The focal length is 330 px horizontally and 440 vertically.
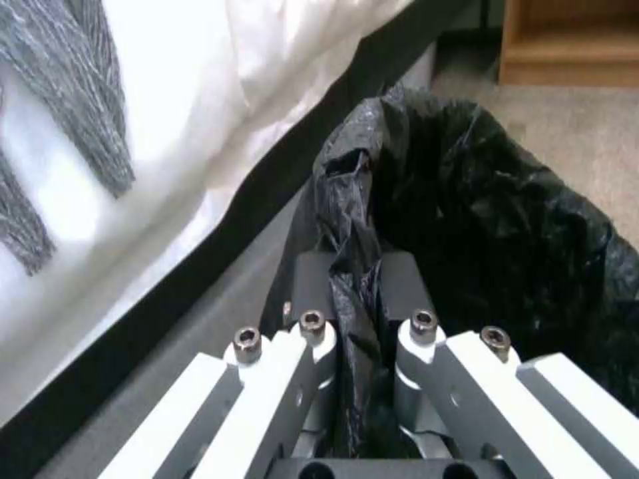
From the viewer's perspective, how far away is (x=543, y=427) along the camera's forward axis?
61 millimetres

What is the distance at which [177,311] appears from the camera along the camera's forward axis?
336mm

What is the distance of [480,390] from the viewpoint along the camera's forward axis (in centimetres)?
7.0

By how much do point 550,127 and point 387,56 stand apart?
50.6 centimetres

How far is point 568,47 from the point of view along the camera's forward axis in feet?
3.045

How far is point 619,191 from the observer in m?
0.622

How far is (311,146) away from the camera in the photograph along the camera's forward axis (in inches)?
18.26

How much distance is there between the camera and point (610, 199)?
0.614 m

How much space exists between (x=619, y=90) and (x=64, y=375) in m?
1.214

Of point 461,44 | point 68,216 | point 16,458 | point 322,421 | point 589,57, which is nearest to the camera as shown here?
point 322,421

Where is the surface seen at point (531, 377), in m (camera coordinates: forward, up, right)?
(0.076, -0.023, 0.049)

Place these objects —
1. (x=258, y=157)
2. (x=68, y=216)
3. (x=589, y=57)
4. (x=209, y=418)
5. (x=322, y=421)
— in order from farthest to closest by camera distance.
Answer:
(x=589, y=57) → (x=258, y=157) → (x=68, y=216) → (x=322, y=421) → (x=209, y=418)

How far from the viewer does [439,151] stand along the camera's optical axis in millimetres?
183

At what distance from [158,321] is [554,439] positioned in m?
0.327

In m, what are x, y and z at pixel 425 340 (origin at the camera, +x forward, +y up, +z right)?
(0.091, -0.020, 0.029)

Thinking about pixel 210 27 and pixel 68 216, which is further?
pixel 210 27

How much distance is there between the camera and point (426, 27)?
2.359 ft

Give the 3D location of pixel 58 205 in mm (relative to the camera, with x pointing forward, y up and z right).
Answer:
(183, 16, -147)

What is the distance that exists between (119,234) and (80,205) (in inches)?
1.04

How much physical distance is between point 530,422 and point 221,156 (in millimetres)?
269

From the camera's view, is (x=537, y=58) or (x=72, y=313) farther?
(x=537, y=58)

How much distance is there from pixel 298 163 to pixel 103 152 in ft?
0.906
